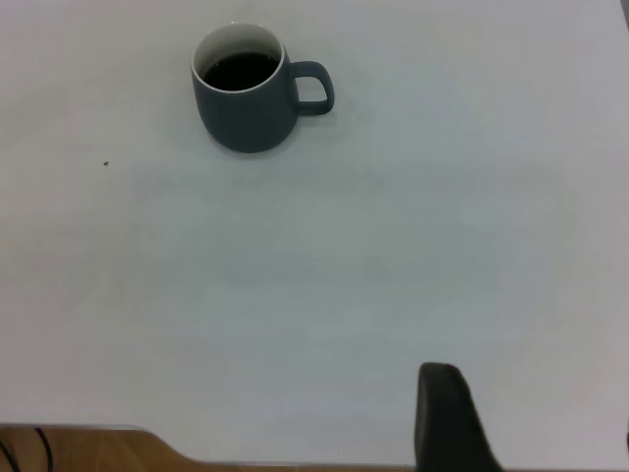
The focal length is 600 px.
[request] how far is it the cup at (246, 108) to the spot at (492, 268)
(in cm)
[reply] 25.8cm.
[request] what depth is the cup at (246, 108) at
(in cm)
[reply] 52.9cm.
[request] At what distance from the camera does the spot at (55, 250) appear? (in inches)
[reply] 21.5in.
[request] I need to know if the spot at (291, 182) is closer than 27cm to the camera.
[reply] No.
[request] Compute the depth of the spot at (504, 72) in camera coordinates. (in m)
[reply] 0.619m.
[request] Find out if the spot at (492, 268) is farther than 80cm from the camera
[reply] No.
